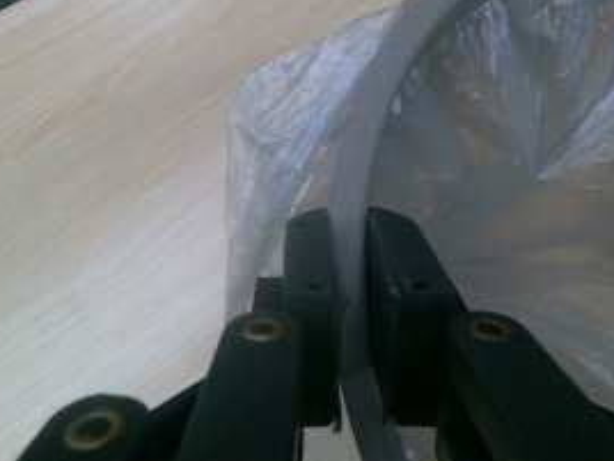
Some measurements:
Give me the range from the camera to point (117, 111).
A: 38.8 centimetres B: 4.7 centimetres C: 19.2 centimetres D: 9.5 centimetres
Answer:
A
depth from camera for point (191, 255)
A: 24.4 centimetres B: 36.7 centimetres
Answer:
B
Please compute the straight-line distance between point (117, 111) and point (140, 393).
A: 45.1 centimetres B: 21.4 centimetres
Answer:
B
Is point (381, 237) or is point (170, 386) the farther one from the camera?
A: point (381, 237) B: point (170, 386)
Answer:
B
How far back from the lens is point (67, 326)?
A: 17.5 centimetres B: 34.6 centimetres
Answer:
B
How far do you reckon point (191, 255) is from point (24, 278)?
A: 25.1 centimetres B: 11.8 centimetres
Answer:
B
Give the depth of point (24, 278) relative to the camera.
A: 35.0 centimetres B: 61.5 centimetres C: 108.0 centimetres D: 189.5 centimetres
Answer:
A
